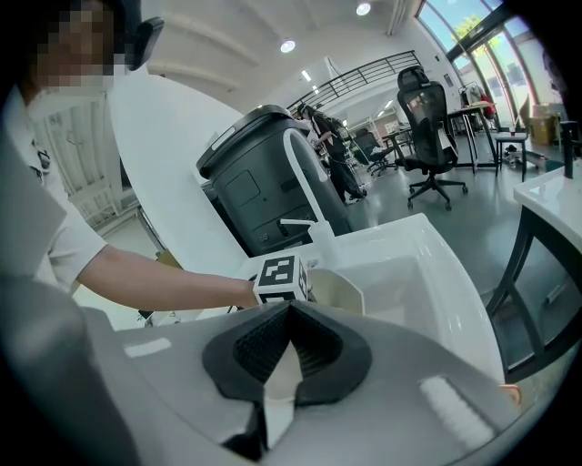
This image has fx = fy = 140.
Of the spot at pixel <245, 299> and the spot at pixel <298, 151>, the more distant from the viewpoint is the spot at pixel <298, 151>.
Of the spot at pixel <200, 171> and the spot at pixel <249, 120>, the more distant from the viewpoint is the spot at pixel <200, 171>.
Of the spot at pixel <268, 298> and the spot at pixel <343, 243>, the more distant from the viewpoint is the spot at pixel <343, 243>.
Relative to the camera, the spot at pixel <240, 252> sits at a depth of 63.9 centimetres.
The distance separating the spot at pixel <200, 171> and the spot at pixel <240, 252> is roughly 41.6 centimetres.
A straight line from the spot at pixel <268, 298> to the spot at pixel <245, 299> would be 6.6 centimetres long.
